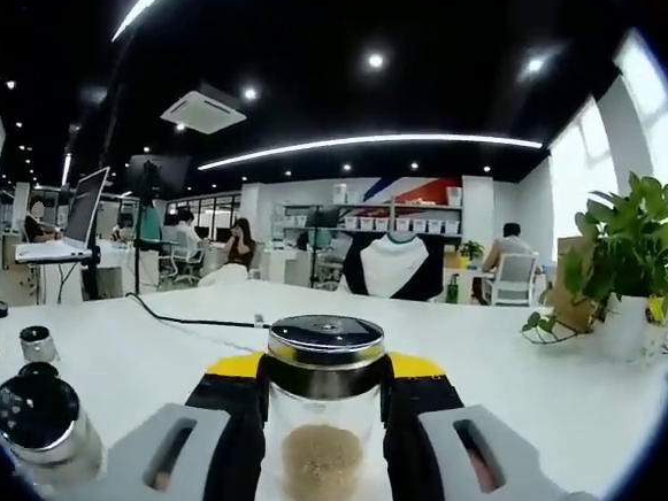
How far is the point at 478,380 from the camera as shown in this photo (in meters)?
0.27

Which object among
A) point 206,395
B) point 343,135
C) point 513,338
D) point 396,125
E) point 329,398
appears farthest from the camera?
point 343,135

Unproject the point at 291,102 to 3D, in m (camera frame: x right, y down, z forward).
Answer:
(-0.579, -2.061, 2.903)

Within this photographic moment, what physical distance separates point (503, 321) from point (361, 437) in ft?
2.22

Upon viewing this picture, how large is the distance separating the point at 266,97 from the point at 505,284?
3588 mm

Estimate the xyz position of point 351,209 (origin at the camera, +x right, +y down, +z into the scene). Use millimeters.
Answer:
(375, -883, 5208)

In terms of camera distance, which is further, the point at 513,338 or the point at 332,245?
the point at 332,245

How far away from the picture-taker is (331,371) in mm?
85

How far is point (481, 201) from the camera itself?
13.555 feet

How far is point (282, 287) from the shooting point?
932 millimetres

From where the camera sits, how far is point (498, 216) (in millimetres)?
4006

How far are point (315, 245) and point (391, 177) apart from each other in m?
2.61

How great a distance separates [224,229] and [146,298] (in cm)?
511.3

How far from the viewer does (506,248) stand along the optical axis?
1.93m

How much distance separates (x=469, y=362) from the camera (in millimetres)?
338

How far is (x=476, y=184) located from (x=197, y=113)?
5.01 meters

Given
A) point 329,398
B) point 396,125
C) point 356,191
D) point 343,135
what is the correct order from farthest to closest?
point 356,191 → point 343,135 → point 396,125 → point 329,398

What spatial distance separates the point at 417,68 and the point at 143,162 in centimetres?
290.1

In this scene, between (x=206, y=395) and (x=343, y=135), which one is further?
(x=343, y=135)

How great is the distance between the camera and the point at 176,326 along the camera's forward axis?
1.295ft

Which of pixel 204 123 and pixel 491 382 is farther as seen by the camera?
pixel 204 123

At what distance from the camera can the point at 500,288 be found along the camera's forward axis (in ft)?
6.12

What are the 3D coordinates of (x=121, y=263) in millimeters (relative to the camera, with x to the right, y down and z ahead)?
(-1666, 115, 1363)
